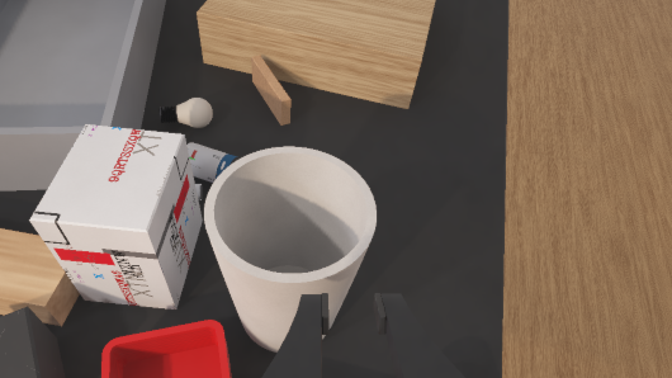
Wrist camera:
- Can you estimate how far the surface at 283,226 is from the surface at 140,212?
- 73 mm.
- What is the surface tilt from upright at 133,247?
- 0°.
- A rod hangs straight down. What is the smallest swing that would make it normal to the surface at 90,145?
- 0°.
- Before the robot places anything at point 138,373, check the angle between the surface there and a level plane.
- 0°.
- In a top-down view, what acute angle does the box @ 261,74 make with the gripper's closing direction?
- 63°.
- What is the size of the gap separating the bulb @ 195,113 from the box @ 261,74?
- 44 mm.
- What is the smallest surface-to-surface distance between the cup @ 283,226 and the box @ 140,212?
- 26 mm.
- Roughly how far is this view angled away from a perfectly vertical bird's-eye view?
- 41°.
